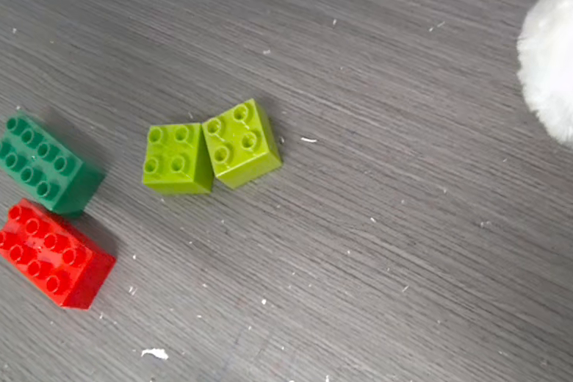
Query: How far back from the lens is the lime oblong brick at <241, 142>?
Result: About 25.3 cm.
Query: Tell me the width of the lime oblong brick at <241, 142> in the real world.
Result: roughly 3.5 cm
